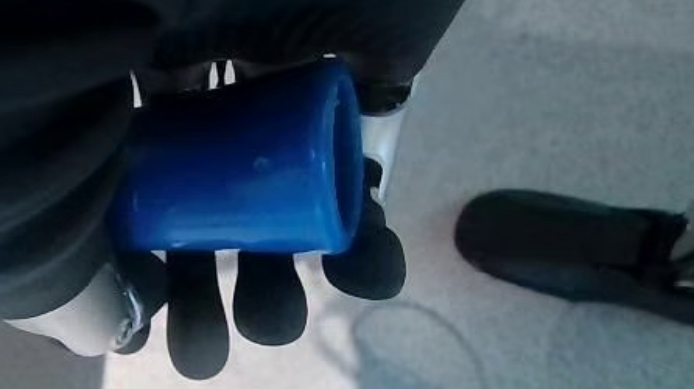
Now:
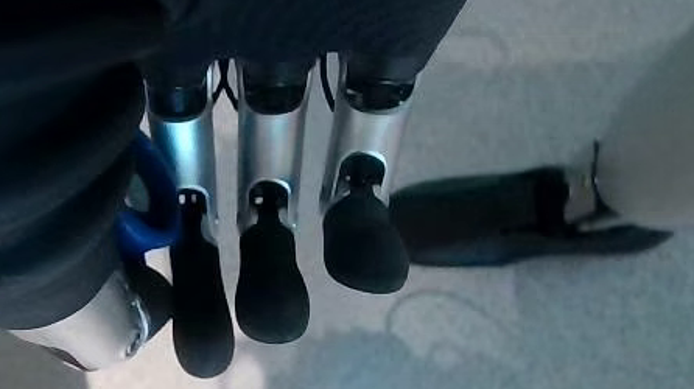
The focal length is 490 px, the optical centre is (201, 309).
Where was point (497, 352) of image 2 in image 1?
[536, 384]
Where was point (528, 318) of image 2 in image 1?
[581, 361]
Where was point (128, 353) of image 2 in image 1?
on the gripper
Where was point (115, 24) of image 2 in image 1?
on the gripper
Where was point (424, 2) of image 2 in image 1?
on the gripper
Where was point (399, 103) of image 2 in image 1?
on the gripper
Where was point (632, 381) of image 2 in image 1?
out of view
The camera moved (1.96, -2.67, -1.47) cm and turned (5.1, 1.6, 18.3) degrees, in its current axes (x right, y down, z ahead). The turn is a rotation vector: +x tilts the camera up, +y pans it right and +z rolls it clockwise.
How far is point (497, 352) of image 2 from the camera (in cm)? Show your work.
Match in image 1: (536, 384)
Lens distortion: small
Corrected for the turn = (536, 384) rotated by (-5.1, -1.6, -18.3) degrees = (532, 320)
Parallax in x = 532 − 497 = 35 px
Pixels from centre = 532 − 201 = 331 px
Depth = (focal length × move right − pixels from centre × move ahead) / parallax = (490 × 1.96 − 331 × (-1.47)) / 35 = (960.4 − (-486.57)) / 35 = 1446.97 / 35 = 41.3 cm
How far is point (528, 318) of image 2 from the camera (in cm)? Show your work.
Match in image 1: (581, 361)
Lens distortion: small
Corrected for the turn = (581, 361) rotated by (-5.1, -1.6, -18.3) degrees = (565, 285)
Parallax in x = 565 − 528 = 37 px
Pixels from centre = 565 − 201 = 364 px
Depth = (focal length × move right − pixels from centre × move ahead) / parallax = (490 × 1.96 − 364 × (-1.47)) / 37 = (960.4 − (-535.08)) / 37 = 1495.48 / 37 = 40.4 cm
